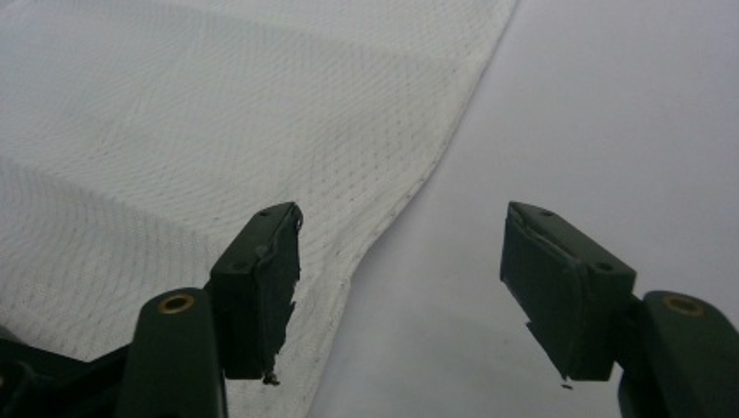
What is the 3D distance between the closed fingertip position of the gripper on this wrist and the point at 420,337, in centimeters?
6.1

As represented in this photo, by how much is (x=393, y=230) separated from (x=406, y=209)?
1.3 cm

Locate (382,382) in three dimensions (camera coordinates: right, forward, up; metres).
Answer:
(0.005, 0.145, -0.067)

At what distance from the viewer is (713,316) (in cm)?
6.2

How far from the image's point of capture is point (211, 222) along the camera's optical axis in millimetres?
187

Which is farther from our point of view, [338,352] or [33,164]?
[33,164]

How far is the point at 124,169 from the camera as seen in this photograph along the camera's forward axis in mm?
210

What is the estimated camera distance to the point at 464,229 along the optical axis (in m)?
0.175

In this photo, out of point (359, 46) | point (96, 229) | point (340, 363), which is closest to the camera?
point (340, 363)

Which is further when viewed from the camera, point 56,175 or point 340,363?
point 56,175

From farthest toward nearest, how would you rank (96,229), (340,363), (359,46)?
1. (359,46)
2. (96,229)
3. (340,363)

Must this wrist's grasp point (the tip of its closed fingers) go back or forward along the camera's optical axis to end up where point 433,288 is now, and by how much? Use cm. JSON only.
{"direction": "forward", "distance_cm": 5.0}

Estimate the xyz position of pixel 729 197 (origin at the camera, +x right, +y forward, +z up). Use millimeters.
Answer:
(166, 174, 5)

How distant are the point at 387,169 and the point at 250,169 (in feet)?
0.243

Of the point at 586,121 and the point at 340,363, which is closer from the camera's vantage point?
the point at 340,363

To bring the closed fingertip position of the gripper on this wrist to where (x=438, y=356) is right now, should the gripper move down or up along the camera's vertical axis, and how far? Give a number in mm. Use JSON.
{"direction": "down", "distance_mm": 51}

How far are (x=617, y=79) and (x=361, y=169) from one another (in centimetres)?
15.7

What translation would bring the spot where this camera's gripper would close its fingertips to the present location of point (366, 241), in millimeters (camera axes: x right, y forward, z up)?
(-10, 61, -8)

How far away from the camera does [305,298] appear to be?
6.43 inches

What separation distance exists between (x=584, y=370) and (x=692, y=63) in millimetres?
234

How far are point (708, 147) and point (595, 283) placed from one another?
181 millimetres

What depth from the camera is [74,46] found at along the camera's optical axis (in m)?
0.279

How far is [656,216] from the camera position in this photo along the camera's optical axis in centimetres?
17.1

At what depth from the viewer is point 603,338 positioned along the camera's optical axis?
0.231ft

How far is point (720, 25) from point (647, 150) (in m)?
0.118

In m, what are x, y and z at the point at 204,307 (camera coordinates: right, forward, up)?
(-0.029, 0.067, -0.018)

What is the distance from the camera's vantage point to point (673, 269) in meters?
0.158
